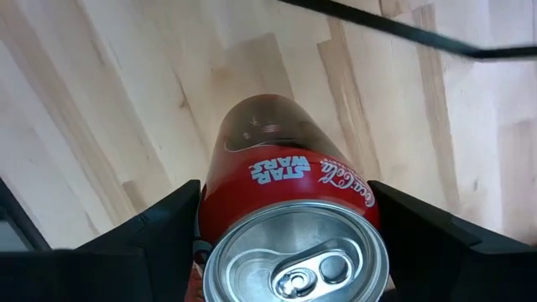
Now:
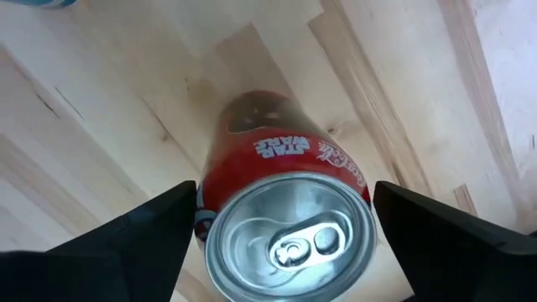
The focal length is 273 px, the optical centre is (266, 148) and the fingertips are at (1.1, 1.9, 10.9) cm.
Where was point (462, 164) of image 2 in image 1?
[416, 188]
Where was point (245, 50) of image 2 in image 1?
[263, 52]
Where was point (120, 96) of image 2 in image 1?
[158, 64]
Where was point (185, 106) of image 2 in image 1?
[206, 83]
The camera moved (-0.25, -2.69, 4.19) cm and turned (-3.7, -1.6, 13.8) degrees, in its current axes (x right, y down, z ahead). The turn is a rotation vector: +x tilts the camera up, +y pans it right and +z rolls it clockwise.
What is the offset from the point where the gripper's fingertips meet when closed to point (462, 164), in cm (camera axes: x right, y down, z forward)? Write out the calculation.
Same point in image 1: (416, 188)
Lens distortion: small
Without the rotation = (416, 188) rotated by (3.7, 1.6, -13.8) degrees = (429, 133)
Parallax in x = 429 - 462 = -33 px
Pixels from centre = 429 - 266 = 163 px
Depth = (focal length * move right - pixels from centre * move ahead) / parallax = (273 * (-0.25) - 163 * 4.19) / (-33) = (-68.25 - 682.97) / (-33) = -751.22 / (-33) = 22.8 cm
Right of the camera: about 16.6 cm
Down from the camera: about 1.4 cm
Offset = (right, down, depth) - fingertips = (16.6, 1.4, 22.8) - (1.1, 1.9, 10.9) = (15.5, -0.5, 11.9) cm
Is that point where the fingertips would close? no
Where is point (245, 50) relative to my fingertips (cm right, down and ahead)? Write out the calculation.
Same point in image 1: (263, 52)
Lens distortion: small
Without the rotation = (263, 52) rotated by (3.7, 1.6, -13.8) degrees = (245, 35)
Parallax in y = 35 - 50 = -15 px
Pixels from centre = 35 - 148 = -113 px
Depth = (focal length * move down - pixels from centre * move ahead) / parallax = (273 * (-2.69) - (-113) * 4.19) / (-15) = (-734.37 - (-473.47)) / (-15) = -260.9 / (-15) = 17.4 cm
Right of the camera = (x - centre x) * depth / focal length = (245 - 266) * 17.4 / 273 = -1.3 cm
Down from the camera = (y - centre y) * depth / focal length = (50 - 148) * 17.4 / 273 = -6.2 cm
Offset = (right, down, depth) - fingertips = (-1.3, -6.2, 17.4) - (1.1, 1.9, 10.9) = (-2.4, -8.1, 6.5) cm
Is that point where the fingertips would close? no
